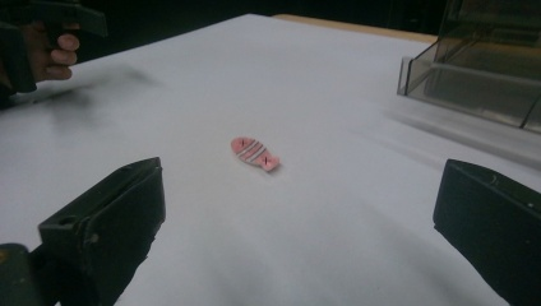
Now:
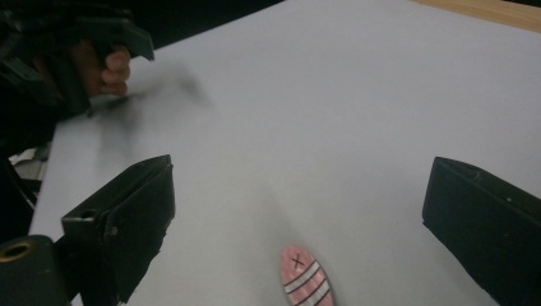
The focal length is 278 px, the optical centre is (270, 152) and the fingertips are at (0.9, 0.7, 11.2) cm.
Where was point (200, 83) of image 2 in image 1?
[147, 74]
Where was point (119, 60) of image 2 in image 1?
[70, 41]
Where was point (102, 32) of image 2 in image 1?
[55, 12]
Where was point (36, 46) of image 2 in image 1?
out of view
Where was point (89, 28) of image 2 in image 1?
[43, 8]
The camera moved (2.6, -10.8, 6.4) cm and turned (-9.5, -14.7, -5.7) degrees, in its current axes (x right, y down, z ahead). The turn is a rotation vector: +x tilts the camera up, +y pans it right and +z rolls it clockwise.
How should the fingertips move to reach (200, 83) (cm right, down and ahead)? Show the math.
Match in image 1: (147, 74)
Lens distortion: small
Corrected for the turn = (147, 74) rotated by (9.5, 14.7, 5.7) degrees = (230, 21)
Disparity in y = 21 - 83 = -62 px
Pixels from centre = 21 - 152 = -131 px
Depth = (focal length * move down - pixels from centre * move ahead) / disparity = (278 * (-10.8) - (-131) * 6.4) / (-62) = (-3002.4 - (-838.4)) / (-62) = -2164 / (-62) = 34.9 cm
Right of the camera = (x - centre x) * depth / focal length = (200 - 270) * 34.9 / 278 = -8.8 cm
Down from the camera = (y - centre y) * depth / focal length = (83 - 152) * 34.9 / 278 = -8.7 cm
From the fingertips = (right, down, depth) - fingertips = (-8.8, -8.7, 34.9) - (0.9, 0.7, 11.2) = (-9.7, -9.4, 23.7) cm
Is that point where the fingertips would close? no
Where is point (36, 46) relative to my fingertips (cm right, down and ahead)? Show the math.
Match in image 1: out of view, so can't triangulate
Estimated depth ≈ 24.1 cm
Right of the camera ≈ -20.4 cm
Down from the camera ≈ -9.3 cm
From the fingertips = (right, down, depth) - fingertips = (-20.4, -9.3, 24.1) - (0.9, 0.7, 11.2) = (-21.3, -10.0, 12.9) cm
Is that point where the fingertips would close? no
